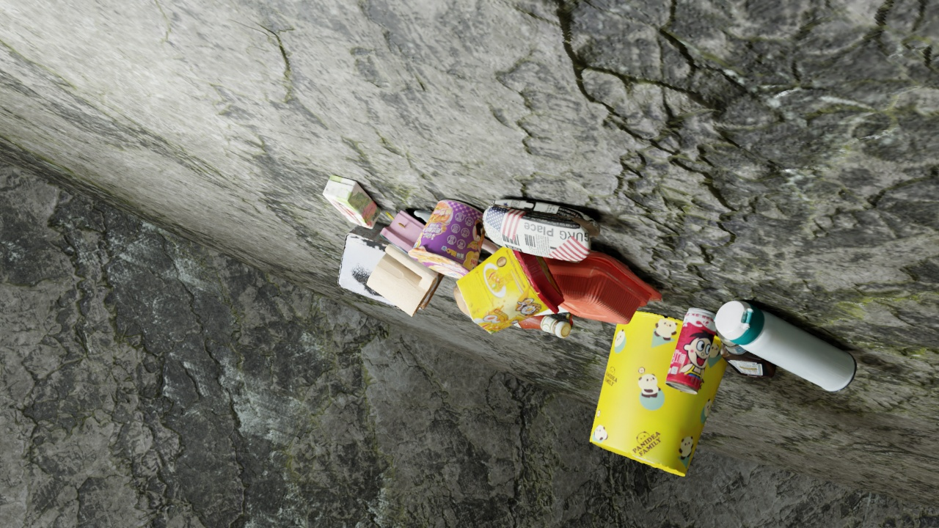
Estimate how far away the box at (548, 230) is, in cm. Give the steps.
Edges: (484, 212), (596, 234)
True span ~ 15.4 cm
Span in pixels = sqrt((596 - 484)**2 + (234 - 212)**2) = 114 px
Focal length ~ 670 px
Depth = focal length * true span / span in pixels = 670 * 15.4 / 114 = 90.5 cm
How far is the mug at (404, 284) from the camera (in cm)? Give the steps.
Edges: (376, 264), (431, 298)
True span ~ 11.6 cm
Span in pixels = sqrt((431 - 376)**2 + (298 - 264)**2) = 65 px
Depth = focal length * true span / span in pixels = 670 * 11.6 / 65 = 119.6 cm
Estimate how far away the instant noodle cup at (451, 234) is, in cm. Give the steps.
Edges: (471, 205), (434, 271)
True span ~ 11.7 cm
Span in pixels = sqrt((471 - 434)**2 + (271 - 205)**2) = 76 px
Depth = focal length * true span / span in pixels = 670 * 11.7 / 76 = 103.1 cm
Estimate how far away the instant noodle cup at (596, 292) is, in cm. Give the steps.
Edges: (551, 274), (661, 295)
True span ~ 17.8 cm
Span in pixels = sqrt((661 - 551)**2 + (295 - 274)**2) = 112 px
Depth = focal length * true span / span in pixels = 670 * 17.8 / 112 = 106.5 cm
